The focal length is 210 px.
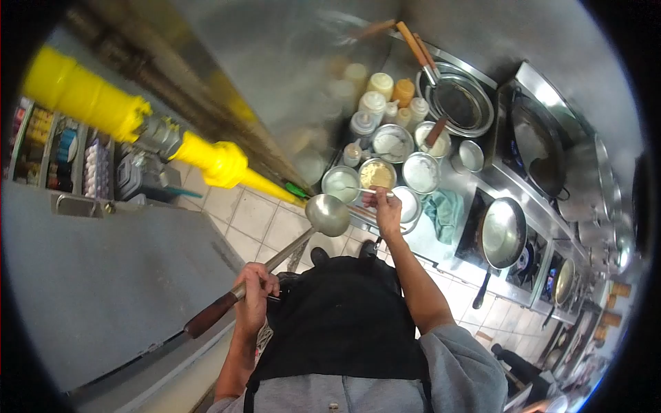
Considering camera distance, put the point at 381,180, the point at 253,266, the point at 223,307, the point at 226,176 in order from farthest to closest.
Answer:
the point at 381,180 > the point at 253,266 > the point at 223,307 > the point at 226,176

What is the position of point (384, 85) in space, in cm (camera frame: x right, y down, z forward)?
(17.0, -35.1, 53.3)

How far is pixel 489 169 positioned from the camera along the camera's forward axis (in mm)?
630

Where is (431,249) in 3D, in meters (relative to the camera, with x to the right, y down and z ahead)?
(0.391, 0.165, 0.707)

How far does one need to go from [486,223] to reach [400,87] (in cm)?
64.0

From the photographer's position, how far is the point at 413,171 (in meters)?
0.701

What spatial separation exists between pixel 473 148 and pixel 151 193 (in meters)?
1.981

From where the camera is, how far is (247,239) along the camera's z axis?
149.5 cm

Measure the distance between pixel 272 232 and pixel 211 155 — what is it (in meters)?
1.315

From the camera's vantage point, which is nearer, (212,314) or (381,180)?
(212,314)

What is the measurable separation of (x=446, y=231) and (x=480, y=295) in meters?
0.275

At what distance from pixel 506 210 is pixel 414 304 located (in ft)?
2.151

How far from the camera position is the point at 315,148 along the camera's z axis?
66.5 centimetres

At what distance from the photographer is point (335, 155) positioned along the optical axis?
2.408ft

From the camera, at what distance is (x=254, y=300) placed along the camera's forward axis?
29.9 centimetres

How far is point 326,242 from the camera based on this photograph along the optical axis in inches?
57.25

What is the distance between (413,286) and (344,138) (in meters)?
0.516

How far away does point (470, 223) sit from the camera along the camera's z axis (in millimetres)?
698

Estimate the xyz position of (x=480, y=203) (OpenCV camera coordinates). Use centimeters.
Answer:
(63.2, -0.7, 69.8)

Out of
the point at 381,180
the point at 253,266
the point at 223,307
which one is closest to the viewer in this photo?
the point at 223,307

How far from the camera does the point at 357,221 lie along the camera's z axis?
74.6cm

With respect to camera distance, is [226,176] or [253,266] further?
[253,266]
